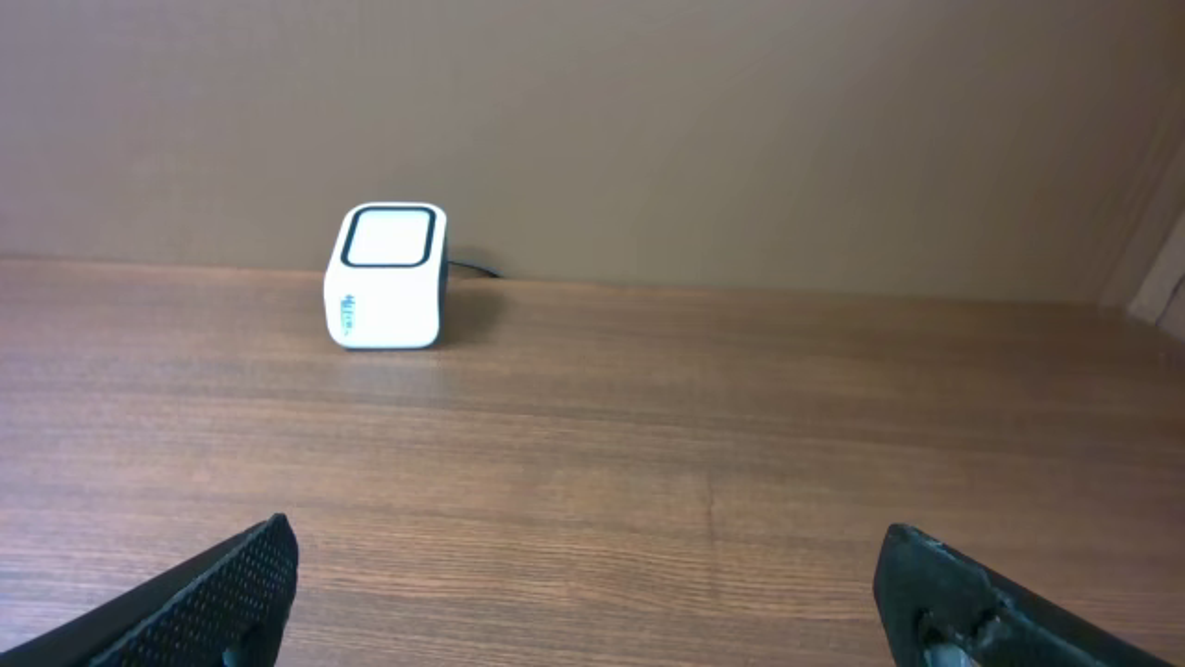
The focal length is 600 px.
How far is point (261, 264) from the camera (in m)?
0.639
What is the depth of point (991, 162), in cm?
56.6
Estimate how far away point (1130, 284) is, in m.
0.619
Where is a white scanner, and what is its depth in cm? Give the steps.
Position in the image: (389, 262)
Edges: (326, 275), (445, 275)
Apparent span = 445 − 326 = 119 px
True span ≈ 9.3 cm
Distance from the camera = focal length × true span ÷ apparent span = 600 × 9.3 ÷ 119 = 46.9 cm
